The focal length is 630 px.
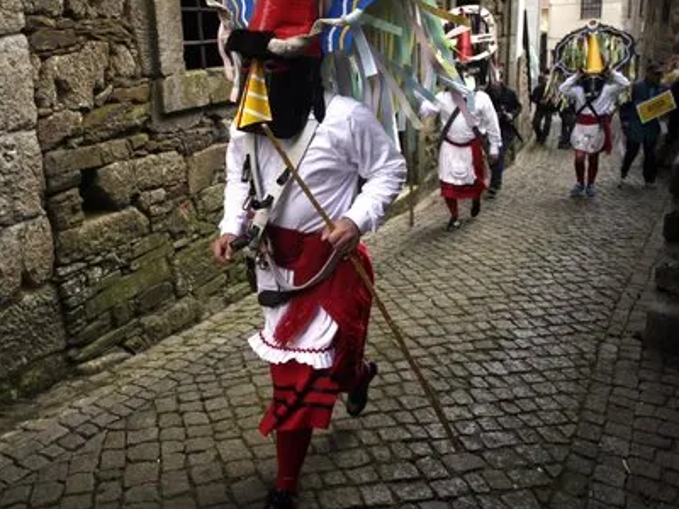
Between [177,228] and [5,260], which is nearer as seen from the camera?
[5,260]

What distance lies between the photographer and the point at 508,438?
3.31 meters

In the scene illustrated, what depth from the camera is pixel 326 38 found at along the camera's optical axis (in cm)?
230

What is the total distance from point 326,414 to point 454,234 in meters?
4.70

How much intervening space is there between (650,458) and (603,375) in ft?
2.66

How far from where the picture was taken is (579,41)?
871 cm

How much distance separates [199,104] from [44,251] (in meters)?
1.54

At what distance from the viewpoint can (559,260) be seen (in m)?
6.09

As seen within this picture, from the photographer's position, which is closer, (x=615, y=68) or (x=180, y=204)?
(x=180, y=204)

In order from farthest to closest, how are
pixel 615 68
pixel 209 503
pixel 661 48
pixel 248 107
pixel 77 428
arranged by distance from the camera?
pixel 661 48 > pixel 615 68 > pixel 77 428 > pixel 209 503 > pixel 248 107

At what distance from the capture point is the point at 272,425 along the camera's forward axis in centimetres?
260

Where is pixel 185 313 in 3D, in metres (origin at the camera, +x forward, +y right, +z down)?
(4.60, -1.14, 0.43)

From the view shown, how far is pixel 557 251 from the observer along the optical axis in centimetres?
635

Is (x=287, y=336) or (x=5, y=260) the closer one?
(x=287, y=336)

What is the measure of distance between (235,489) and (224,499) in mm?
78

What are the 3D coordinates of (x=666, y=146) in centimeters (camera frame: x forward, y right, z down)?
(979, 498, -166)

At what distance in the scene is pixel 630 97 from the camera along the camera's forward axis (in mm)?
9368

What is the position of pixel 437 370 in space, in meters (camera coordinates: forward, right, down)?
(3.97, 0.60, 0.71)

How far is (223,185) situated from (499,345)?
2340 mm

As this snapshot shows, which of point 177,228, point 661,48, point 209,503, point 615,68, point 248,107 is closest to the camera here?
point 248,107

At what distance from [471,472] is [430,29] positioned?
202cm

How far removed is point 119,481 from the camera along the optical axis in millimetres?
2951

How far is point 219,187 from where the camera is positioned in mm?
4784
